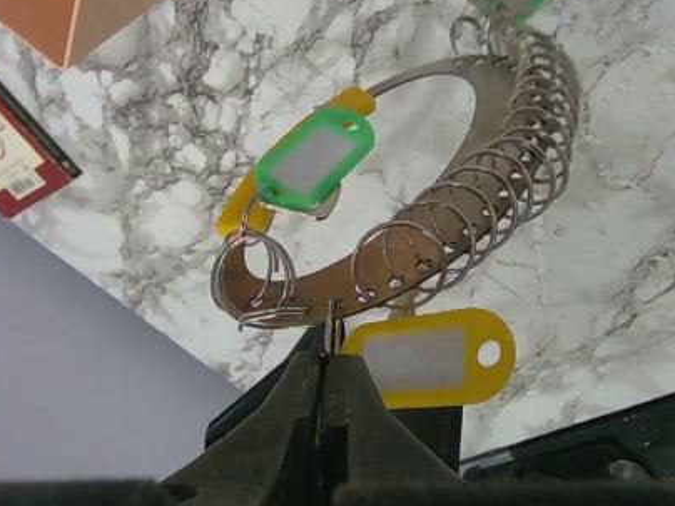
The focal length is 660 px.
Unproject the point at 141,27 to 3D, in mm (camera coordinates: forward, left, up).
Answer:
(432, 126, 144)

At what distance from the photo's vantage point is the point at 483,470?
61.8cm

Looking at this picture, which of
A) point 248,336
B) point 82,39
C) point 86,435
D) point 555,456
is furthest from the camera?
point 86,435

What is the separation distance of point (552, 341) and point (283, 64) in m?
0.259

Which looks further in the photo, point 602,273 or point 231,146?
point 231,146

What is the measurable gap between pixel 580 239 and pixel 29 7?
333 mm

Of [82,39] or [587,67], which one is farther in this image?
[82,39]

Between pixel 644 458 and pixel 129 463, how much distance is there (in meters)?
0.508

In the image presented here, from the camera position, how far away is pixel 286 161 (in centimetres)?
19.2

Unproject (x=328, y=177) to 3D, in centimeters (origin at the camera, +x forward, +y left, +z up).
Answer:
(19.5, 0.3, 2.2)

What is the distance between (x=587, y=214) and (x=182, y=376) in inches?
20.91

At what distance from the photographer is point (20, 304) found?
71.8cm

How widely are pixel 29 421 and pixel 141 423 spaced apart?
0.112 metres

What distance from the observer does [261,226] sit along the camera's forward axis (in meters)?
0.184

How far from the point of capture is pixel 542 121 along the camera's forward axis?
0.656 ft

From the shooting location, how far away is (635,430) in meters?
0.479

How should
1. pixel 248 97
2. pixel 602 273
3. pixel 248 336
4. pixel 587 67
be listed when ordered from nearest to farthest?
pixel 587 67
pixel 602 273
pixel 248 97
pixel 248 336

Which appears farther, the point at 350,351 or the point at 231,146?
the point at 231,146

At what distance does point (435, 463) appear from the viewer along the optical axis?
0.278 ft

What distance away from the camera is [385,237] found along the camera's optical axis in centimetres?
17.2

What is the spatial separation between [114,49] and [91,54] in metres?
0.026

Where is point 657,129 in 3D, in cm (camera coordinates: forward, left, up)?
(32.0, -15.7, 6.1)

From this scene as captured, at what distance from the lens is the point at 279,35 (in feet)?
1.268
